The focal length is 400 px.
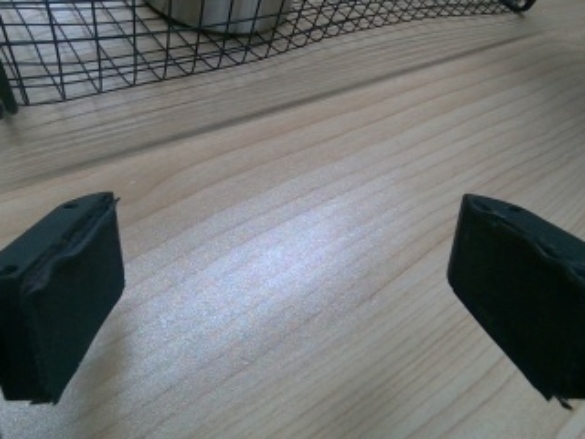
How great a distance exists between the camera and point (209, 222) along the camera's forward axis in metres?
0.142

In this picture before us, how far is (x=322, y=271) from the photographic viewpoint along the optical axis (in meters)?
0.143

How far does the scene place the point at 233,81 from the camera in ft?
0.616

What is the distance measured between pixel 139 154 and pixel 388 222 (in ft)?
0.336

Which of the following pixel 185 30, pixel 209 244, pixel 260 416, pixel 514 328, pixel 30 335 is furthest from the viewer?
pixel 185 30

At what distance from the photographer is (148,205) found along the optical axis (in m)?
0.139

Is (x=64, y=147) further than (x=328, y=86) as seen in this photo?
No

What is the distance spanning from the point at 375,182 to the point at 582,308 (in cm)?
11.3

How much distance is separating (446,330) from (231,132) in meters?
0.114

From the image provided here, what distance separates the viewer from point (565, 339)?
71 millimetres

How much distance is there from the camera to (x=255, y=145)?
168 millimetres

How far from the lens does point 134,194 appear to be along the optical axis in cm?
14.0

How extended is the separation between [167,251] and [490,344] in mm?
118

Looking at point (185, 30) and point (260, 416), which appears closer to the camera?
point (260, 416)

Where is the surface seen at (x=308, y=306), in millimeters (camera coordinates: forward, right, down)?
(134, 5, 29)

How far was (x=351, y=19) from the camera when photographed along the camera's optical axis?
245 mm

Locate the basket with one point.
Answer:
(150, 55)

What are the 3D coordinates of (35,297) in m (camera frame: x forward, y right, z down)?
(0.060, -0.041, 0.012)
